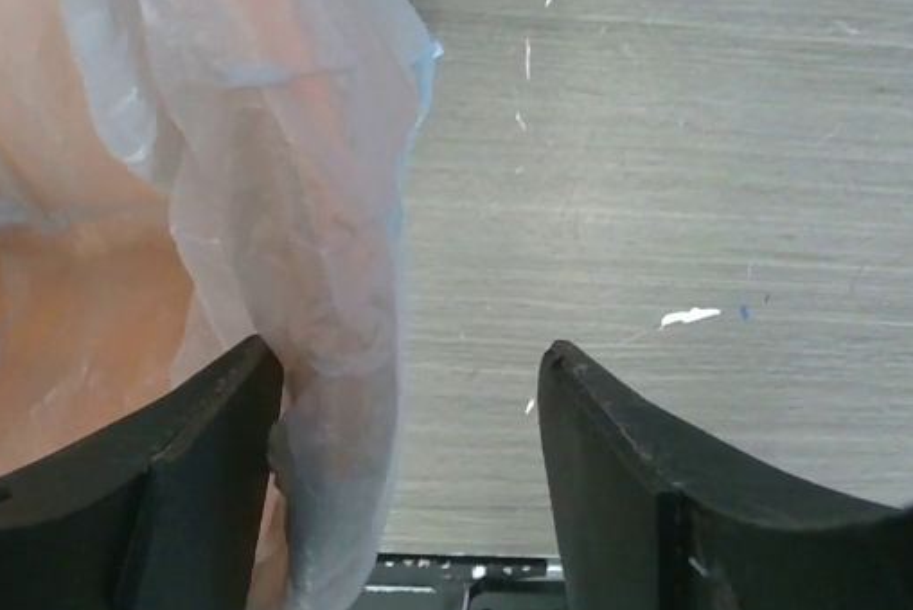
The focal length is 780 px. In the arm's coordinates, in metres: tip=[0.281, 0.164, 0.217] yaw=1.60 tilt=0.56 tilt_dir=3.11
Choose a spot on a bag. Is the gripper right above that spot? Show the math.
Bag: pixel (51, 53)
Spot straight below the gripper: (393, 156)
Gap right in the picture: about -0.127 m
Gap up in the picture: about 0.047 m
Picture right, in the arm's axes = (cos(yaw), sin(yaw)) = (cos(1.60), sin(1.60)) = (-0.029, 1.000)
Picture up, in the arm's axes = (-sin(yaw), cos(yaw)) = (-1.000, -0.029)
Move = gap right * picture right + gap up * picture up = -0.127 * (-0.029, 1.000) + 0.047 * (-1.000, -0.029) = (-0.043, -0.128) m
Target = tip + move = (0.281, 0.164) + (-0.043, -0.128) = (0.238, 0.036) m
Distance to move = sqrt((-0.043)^2 + (-0.128)^2) = 0.135 m
Lined up (within 0.02 m)? 0.135 >= 0.02, so no
